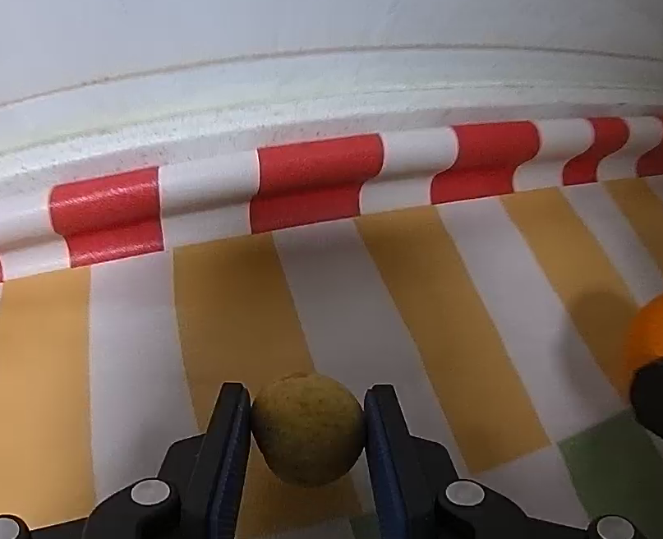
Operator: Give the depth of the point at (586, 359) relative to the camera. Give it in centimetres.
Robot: About 16.5 centimetres from the camera.
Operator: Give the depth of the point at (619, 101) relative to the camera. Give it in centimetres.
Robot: About 21.6 centimetres from the camera.
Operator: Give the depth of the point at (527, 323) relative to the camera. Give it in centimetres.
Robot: About 17.4 centimetres from the camera.
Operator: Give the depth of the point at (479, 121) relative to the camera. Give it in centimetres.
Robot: About 19.0 centimetres from the camera.
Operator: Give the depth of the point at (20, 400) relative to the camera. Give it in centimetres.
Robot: About 13.7 centimetres from the camera.
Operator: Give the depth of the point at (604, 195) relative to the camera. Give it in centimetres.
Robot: About 22.9 centimetres from the camera.
